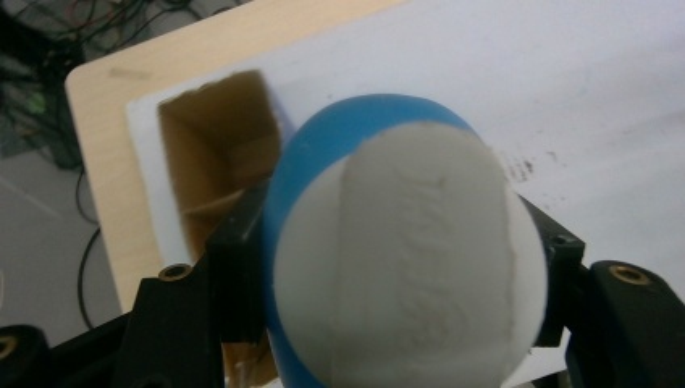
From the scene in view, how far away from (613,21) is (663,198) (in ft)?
0.760

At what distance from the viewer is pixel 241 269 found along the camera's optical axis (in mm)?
75

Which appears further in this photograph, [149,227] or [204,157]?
[149,227]

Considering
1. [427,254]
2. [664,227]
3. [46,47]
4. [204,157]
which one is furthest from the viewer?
[46,47]

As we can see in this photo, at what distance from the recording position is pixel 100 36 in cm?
116.4

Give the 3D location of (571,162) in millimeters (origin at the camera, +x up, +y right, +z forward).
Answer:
(40, 283, 432)

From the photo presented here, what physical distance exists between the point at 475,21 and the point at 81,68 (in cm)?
56.5

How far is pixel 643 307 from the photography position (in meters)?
0.063

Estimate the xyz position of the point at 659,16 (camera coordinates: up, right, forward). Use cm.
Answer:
(22.6, 40.4, 44.5)

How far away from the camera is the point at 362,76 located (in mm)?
462

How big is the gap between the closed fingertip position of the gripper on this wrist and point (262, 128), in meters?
0.344

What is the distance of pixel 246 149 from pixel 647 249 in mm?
505

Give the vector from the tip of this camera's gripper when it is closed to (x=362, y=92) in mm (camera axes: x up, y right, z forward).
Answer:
(140, 16, 346)

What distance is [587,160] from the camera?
0.431 m

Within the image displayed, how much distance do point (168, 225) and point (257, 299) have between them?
436 mm

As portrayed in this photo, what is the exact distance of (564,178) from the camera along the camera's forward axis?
43.0 cm

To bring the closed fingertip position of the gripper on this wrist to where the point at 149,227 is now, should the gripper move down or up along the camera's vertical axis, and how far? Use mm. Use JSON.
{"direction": "down", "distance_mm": 37}

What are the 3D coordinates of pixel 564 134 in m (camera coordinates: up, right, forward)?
(0.074, 0.277, 0.436)

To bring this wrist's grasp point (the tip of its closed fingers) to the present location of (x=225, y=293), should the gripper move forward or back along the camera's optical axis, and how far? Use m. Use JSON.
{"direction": "back", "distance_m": 0.037}

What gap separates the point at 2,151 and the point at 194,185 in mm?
1373

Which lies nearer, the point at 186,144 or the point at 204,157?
the point at 186,144

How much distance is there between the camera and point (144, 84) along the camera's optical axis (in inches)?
19.58

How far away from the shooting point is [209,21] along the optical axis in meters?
0.499

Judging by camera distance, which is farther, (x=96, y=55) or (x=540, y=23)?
(x=96, y=55)

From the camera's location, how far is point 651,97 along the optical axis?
1.424ft

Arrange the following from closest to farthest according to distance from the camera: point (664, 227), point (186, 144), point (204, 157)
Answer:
point (186, 144) < point (204, 157) < point (664, 227)

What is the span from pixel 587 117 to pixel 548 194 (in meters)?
0.112
